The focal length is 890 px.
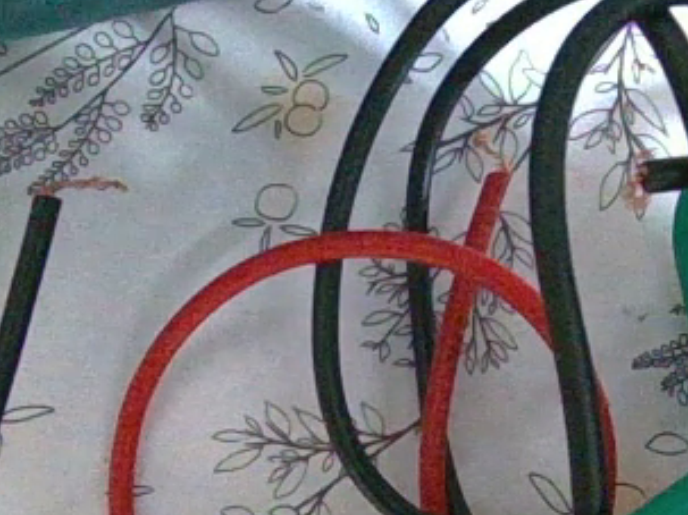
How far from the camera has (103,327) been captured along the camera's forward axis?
119 mm

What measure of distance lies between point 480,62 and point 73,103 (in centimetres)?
5.7

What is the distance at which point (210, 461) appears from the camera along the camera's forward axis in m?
0.12

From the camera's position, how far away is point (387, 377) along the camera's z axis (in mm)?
120

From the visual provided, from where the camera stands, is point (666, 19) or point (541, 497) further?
point (541, 497)

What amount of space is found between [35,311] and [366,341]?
0.146 feet

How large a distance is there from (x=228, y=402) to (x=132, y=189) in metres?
0.03

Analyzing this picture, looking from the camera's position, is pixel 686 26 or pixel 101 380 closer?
pixel 101 380

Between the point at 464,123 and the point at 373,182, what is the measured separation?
0.054 feet

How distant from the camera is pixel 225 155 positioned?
12.6cm

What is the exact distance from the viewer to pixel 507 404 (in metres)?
0.12

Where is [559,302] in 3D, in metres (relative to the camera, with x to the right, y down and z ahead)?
(0.020, 0.004, 0.082)

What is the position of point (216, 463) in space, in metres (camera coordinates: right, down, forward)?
(-0.017, 0.027, 0.116)

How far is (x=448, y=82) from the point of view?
12.5 centimetres

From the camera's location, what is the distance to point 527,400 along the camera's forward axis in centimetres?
12.1

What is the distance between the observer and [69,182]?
12.3 cm

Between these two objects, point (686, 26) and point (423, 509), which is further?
point (686, 26)

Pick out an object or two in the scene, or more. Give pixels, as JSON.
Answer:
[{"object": "tangled cables", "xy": [650, 450]}]
